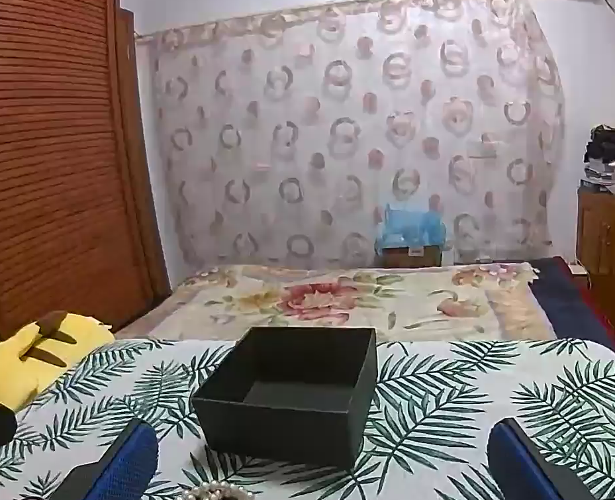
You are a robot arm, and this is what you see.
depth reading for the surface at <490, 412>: 1.0 feet
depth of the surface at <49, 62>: 3.2 feet
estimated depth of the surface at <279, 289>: 4.9 feet
